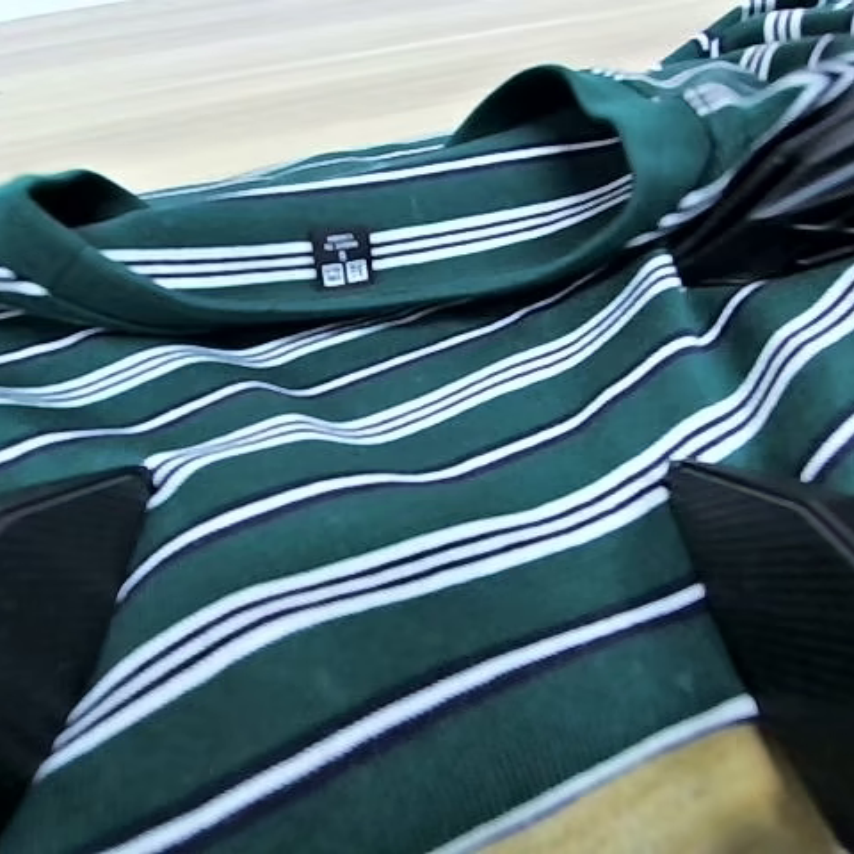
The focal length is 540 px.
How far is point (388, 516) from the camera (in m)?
0.100
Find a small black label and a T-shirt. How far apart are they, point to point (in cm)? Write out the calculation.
Small black label: pixel (342, 253), depth ≈ 14.8 cm
T-shirt: pixel (410, 374), depth ≈ 13.4 cm
Gap in the image plane ≈ 4.0 cm
Depth gap = 14.8 - 13.4 = 1.4 cm
Distance = √(gap in the image plane² + depth gap²) = √(4.0² + 1.4²) = 4.2 cm
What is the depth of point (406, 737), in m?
0.075
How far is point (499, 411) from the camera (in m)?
0.125
